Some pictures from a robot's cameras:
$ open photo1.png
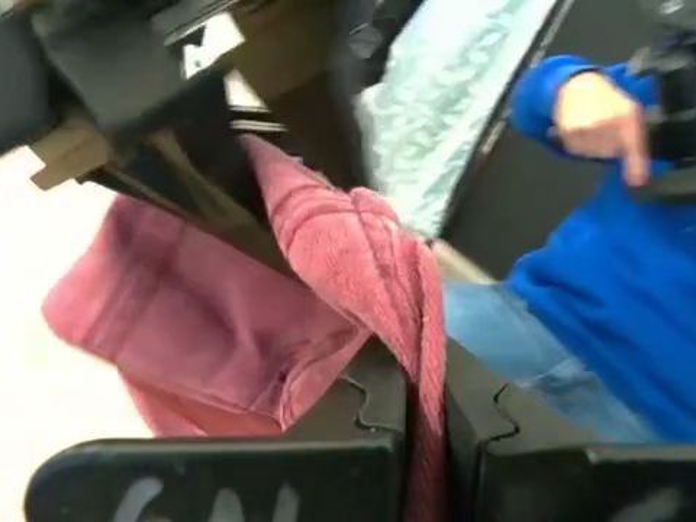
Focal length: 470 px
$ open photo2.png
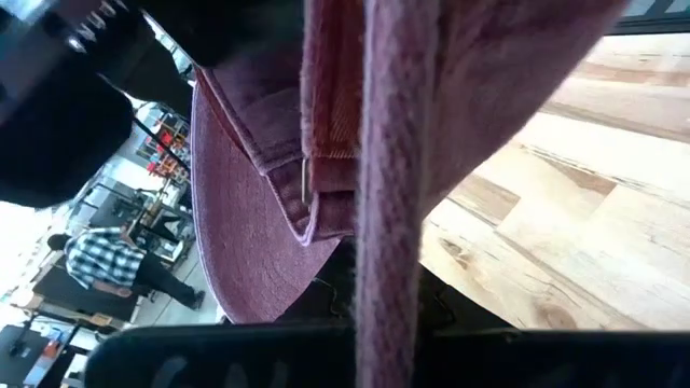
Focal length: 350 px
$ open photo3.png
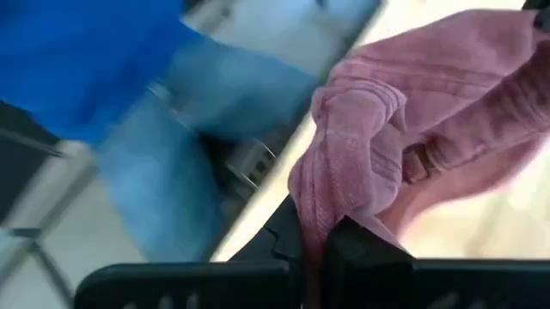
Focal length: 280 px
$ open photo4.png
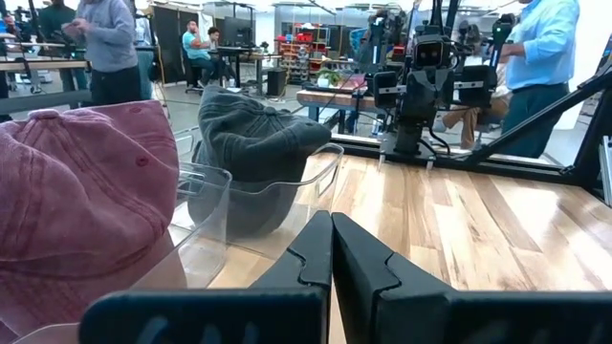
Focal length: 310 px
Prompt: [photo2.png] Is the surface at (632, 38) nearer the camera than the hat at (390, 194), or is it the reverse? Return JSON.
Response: {"answer": "hat at (390, 194)"}

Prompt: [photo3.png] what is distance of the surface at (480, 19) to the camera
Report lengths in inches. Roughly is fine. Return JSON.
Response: {"answer_in": 5}

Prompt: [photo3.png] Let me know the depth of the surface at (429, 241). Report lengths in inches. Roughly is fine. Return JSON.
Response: {"answer_in": 11}

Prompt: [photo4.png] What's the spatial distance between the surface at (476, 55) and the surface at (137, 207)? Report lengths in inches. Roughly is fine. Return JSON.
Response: {"answer_in": 23}

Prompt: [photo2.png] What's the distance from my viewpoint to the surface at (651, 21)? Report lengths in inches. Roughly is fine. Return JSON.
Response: {"answer_in": 13}

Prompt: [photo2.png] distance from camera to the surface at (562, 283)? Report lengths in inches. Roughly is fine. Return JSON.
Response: {"answer_in": 11}

